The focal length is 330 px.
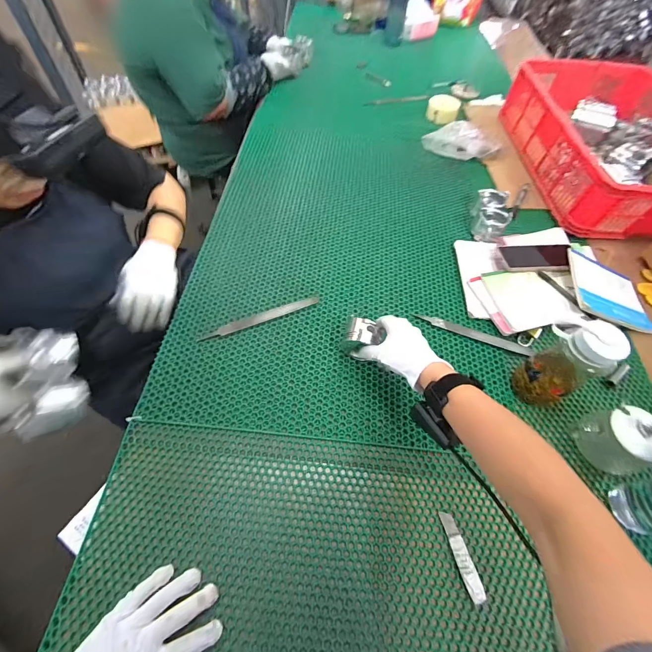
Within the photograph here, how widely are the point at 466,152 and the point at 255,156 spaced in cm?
58.8

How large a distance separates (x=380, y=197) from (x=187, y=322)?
557 mm

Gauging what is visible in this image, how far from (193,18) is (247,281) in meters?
0.829

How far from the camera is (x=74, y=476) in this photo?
1.286 metres

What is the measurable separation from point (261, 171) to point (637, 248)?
93.4cm

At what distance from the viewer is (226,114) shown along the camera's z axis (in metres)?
1.062

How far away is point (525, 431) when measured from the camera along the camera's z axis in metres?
0.320

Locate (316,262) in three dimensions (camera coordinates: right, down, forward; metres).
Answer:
(-0.020, -0.140, 0.714)

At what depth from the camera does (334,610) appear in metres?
0.416

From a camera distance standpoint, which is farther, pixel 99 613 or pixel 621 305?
pixel 621 305

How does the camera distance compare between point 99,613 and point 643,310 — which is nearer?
point 99,613

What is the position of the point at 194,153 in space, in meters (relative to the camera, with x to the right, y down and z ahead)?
(-0.486, -0.638, 1.204)

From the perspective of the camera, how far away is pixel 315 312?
64.5 cm

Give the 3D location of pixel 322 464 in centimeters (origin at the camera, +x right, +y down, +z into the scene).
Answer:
(-0.5, 21.5, 50.7)

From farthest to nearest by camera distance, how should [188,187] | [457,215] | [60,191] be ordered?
[188,187] → [457,215] → [60,191]

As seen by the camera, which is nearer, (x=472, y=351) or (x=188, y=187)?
(x=472, y=351)

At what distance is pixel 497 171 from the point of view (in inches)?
35.04

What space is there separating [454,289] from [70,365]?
696 mm

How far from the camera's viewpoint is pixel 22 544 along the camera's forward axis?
3.747 ft

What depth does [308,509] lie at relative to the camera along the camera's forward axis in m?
0.475

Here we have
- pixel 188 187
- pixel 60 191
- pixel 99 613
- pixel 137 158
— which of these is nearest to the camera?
pixel 99 613

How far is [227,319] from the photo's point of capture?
62.6cm

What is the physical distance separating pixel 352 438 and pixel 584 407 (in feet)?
1.361
